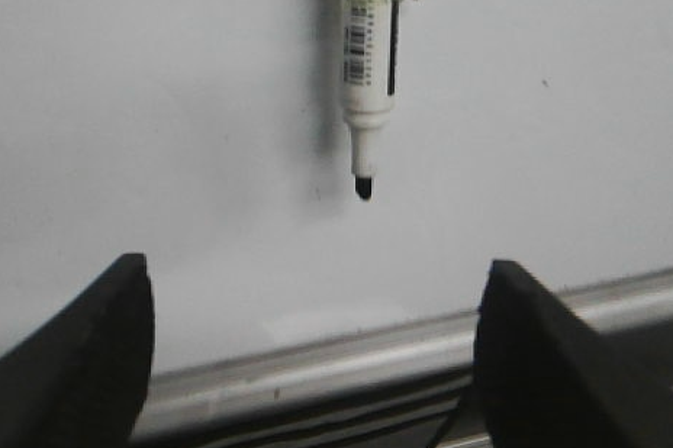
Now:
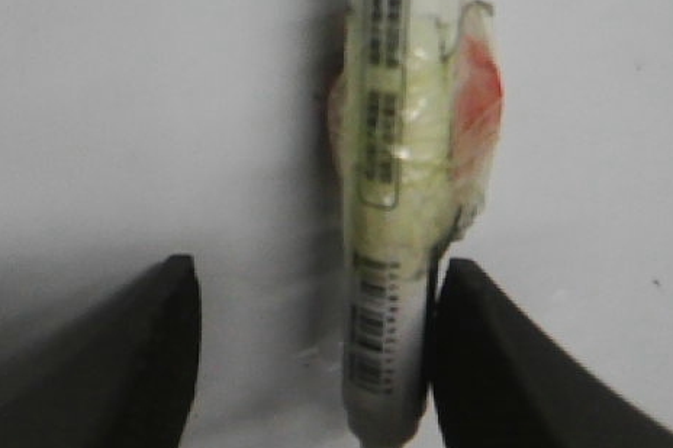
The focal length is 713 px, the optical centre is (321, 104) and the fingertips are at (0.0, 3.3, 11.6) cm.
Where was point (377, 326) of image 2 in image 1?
[361, 37]
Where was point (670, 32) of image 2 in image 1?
out of view
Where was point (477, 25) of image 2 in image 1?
out of view
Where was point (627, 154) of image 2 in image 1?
out of view
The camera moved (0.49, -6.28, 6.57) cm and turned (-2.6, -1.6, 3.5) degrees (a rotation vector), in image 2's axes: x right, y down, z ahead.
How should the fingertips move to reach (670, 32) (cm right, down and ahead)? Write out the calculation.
Match in image 1: out of view, so can't triangulate
Estimated depth ≈ 12.9 cm
Right of the camera = (x - centre x) * depth / focal length = (670 - 321) * 12.9 / 713 = 6.3 cm
Down from the camera = (y - centre y) * depth / focal length = (32 - 104) * 12.9 / 713 = -1.3 cm
Offset = (right, down, depth) - fingertips = (6.3, -1.3, 12.9) - (0.0, 3.3, 11.6) = (6.3, -4.6, 1.3) cm
Is that point where the fingertips would close? no
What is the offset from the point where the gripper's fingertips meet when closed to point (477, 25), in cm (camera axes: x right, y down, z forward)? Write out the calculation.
Match in image 1: out of view, so can't triangulate
Estimated depth ≈ 10.9 cm
Right of the camera = (x - centre x) * depth / focal length = (477 - 321) * 10.9 / 713 = 2.4 cm
Down from the camera = (y - centre y) * depth / focal length = (25 - 104) * 10.9 / 713 = -1.2 cm
Offset = (right, down, depth) - fingertips = (2.4, -1.2, 10.9) - (0.0, 3.3, 11.6) = (2.4, -4.5, -0.7) cm
Is that point where the fingertips would close? no
